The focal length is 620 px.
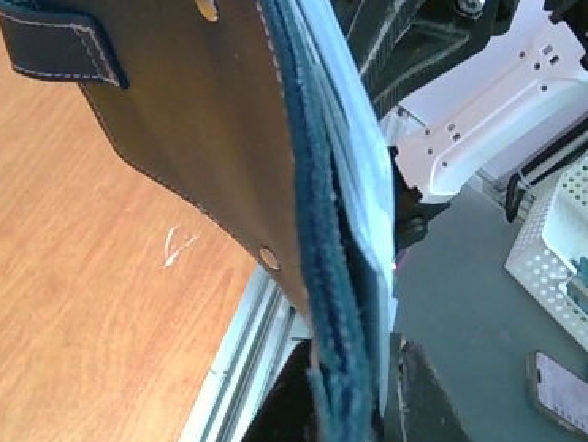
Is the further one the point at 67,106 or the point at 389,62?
the point at 67,106

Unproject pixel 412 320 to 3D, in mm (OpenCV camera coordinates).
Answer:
(133, 110, 694)

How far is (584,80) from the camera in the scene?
0.44 meters

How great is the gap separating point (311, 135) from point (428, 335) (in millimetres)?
643

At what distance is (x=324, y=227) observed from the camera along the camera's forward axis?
8.3 centimetres

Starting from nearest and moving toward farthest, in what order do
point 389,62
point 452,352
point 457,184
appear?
point 389,62 < point 457,184 < point 452,352

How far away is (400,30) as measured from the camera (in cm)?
12.8

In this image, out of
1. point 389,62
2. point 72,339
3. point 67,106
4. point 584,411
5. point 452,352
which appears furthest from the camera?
point 584,411

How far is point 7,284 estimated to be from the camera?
482 millimetres

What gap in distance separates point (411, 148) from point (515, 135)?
0.11m

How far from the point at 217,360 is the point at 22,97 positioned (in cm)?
28.9

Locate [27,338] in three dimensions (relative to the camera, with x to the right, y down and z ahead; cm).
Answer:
(-18.9, 8.2, 47.2)

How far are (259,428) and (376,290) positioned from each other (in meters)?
0.03

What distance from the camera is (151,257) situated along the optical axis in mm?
559

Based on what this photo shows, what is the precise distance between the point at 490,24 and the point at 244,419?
0.44m

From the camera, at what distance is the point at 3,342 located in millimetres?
462

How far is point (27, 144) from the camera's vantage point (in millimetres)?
547

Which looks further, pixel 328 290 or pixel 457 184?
pixel 457 184

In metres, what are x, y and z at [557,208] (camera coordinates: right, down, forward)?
(0.429, -0.020, 0.977)

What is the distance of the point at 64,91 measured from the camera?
59.4 cm

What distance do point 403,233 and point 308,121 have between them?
0.53 meters

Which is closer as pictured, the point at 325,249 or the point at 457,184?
the point at 325,249

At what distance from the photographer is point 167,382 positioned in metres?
0.51
